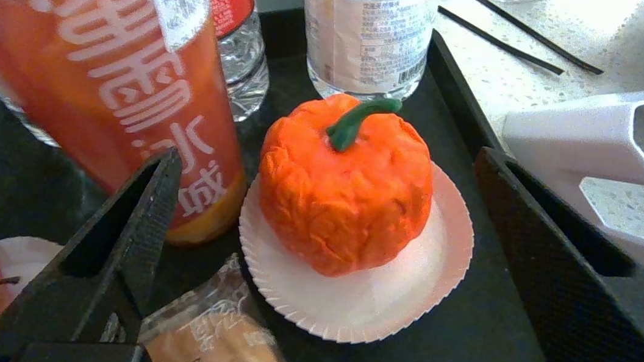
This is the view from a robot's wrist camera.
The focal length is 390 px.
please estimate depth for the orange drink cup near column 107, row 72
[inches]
Roughly 4.0 inches from the viewpoint.
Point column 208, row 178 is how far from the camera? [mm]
Roughly 159 millimetres.
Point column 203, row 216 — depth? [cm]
Depth: 17.6 centimetres.
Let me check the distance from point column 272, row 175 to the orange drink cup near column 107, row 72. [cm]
Straight line: 7.2 centimetres.
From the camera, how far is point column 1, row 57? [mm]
That's 90 millimetres.
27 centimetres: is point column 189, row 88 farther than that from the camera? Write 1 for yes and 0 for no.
0
